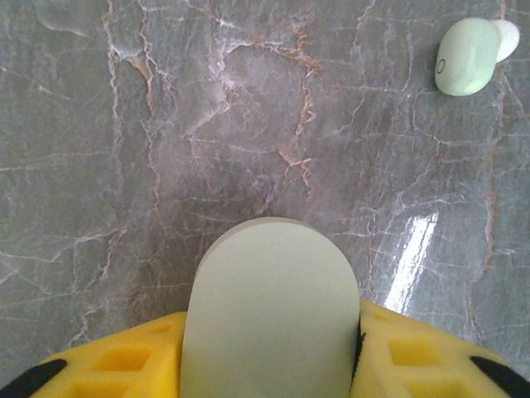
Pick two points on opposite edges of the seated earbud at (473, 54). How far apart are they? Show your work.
Physical size ≈ 1.7 cm
Edges: (447, 32), (494, 71)
Size in pixels = √((494 - 447)² + (71 - 32)²) = 61 px
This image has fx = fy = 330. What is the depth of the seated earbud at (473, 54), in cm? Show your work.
Distance from the camera = focal length × physical size / size in pixels = 330 × 1.7 / 61 = 9.2 cm
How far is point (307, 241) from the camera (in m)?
0.074
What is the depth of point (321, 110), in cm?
9.9
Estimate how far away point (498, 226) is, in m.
0.106
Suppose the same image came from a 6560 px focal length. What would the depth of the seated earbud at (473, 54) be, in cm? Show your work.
Distance from the camera = focal length × physical size / size in pixels = 6560 × 1.7 / 61 = 182.8 cm
